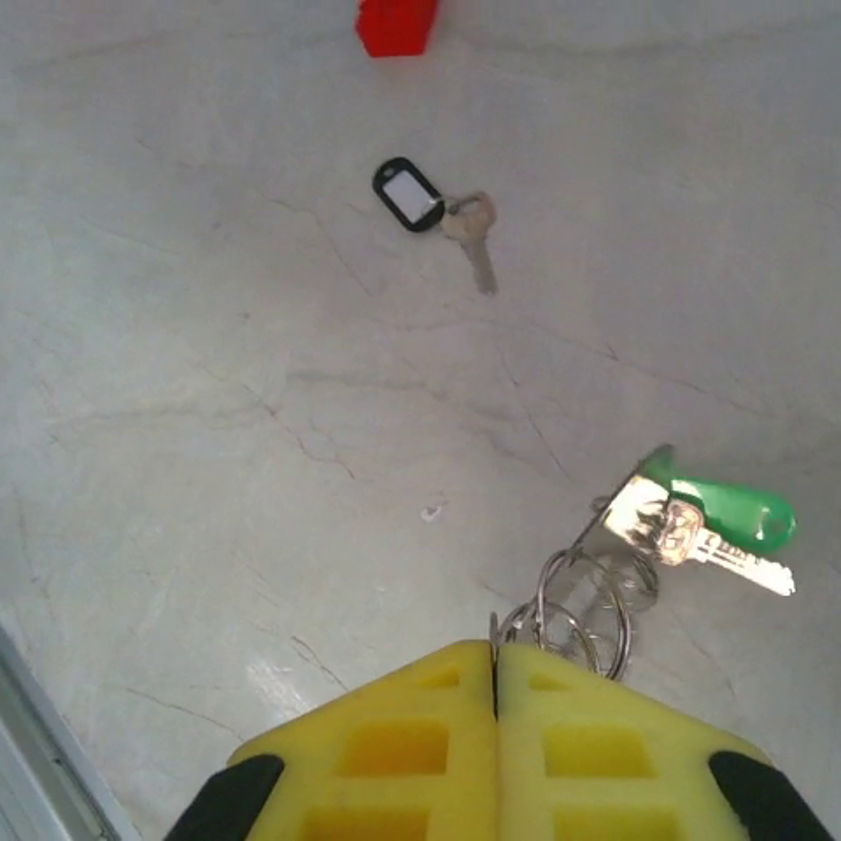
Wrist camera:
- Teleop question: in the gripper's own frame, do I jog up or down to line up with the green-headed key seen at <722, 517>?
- down
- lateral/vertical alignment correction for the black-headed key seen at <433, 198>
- 2.6cm to the left and 2.6cm up
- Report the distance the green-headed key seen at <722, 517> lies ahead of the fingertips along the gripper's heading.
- 11.8cm
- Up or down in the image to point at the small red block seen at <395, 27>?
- up
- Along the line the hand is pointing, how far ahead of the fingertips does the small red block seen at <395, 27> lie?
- 32.1cm
